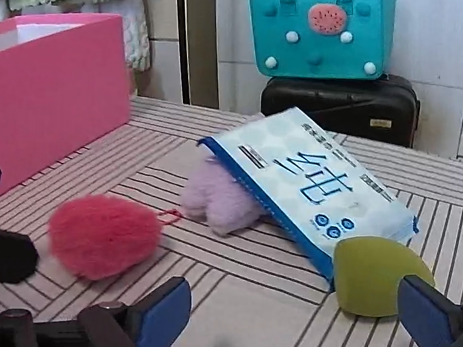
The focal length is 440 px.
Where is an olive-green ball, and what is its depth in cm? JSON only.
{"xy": [373, 276], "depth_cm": 19.6}
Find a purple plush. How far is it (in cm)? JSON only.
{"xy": [217, 199], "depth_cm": 26.3}
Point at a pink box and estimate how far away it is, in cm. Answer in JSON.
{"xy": [5, 108], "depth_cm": 27.8}
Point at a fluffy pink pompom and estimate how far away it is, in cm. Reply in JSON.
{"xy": [102, 237], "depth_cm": 21.7}
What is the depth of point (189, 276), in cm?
23.3
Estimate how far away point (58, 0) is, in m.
0.967
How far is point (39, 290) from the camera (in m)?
0.212
